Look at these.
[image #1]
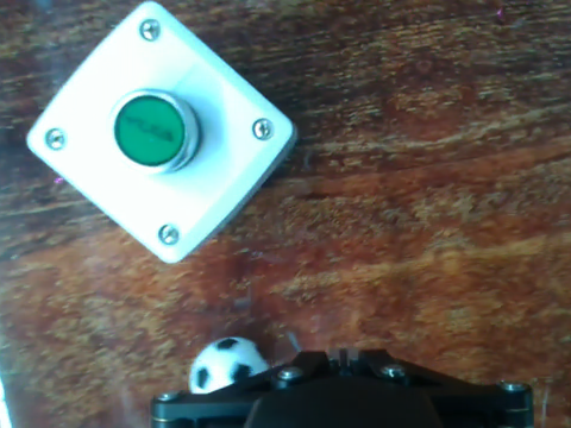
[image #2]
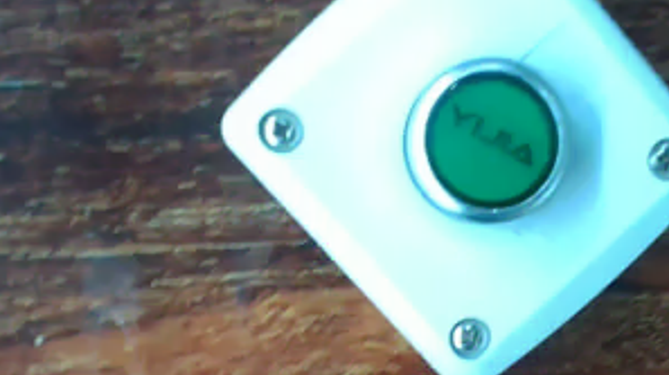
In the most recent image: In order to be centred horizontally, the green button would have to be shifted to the left.
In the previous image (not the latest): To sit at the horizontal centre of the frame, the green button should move right.
